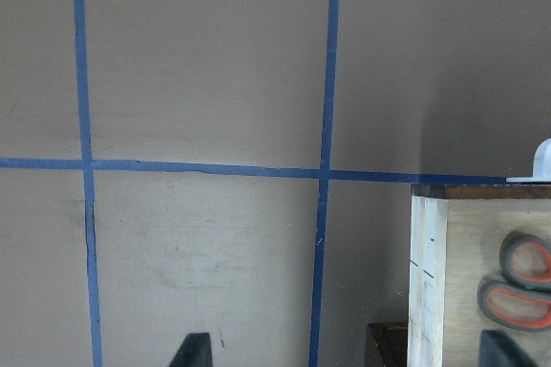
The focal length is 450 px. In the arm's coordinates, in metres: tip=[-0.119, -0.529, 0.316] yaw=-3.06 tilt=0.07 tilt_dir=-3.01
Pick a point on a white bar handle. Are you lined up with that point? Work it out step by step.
White bar handle: pixel (544, 156)
Spot straight below the gripper: (308, 204)
Offset right in the picture ≈ 0.164 m
Offset up in the picture ≈ 0.053 m
Picture right, in the arm's axes = (cos(yaw), sin(yaw)) = (cos(-3.06), sin(-3.06)) = (-0.997, -0.082)
Picture up, in the arm's axes = (-sin(yaw), cos(yaw)) = (0.082, -0.997)
Move = offset right · picture right + offset up · picture up = 0.164 · (-0.997, -0.082) + 0.053 · (0.082, -0.997) = (-0.159, -0.066) m
Goal = tip + move = (-0.119, -0.529) + (-0.159, -0.066) = (-0.278, -0.595) m
Distance to move = √((-0.159)² + (-0.066)²) = 0.172 m
Lined up (within 0.02 m)? 0.172 ≥ 0.02, so no
